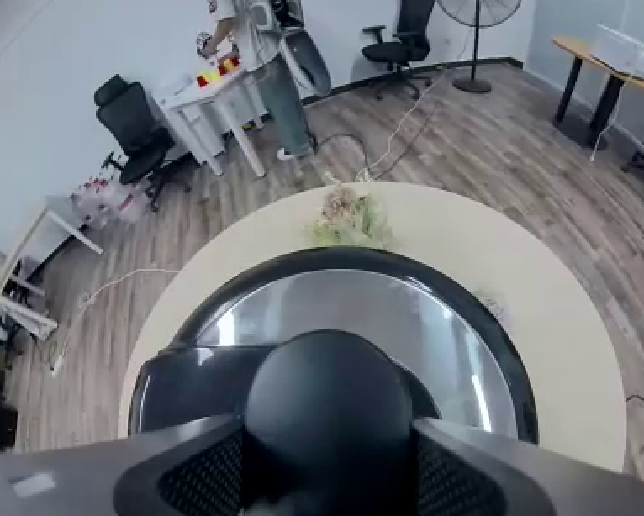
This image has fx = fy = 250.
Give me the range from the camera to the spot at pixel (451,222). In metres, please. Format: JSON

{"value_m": 0.493}

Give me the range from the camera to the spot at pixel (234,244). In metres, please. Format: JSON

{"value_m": 0.618}

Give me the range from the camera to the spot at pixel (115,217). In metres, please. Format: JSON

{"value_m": 2.656}

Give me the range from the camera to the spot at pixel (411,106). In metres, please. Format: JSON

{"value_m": 2.219}

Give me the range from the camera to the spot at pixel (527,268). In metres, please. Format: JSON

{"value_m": 0.396}

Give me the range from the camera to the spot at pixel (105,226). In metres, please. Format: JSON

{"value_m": 2.644}

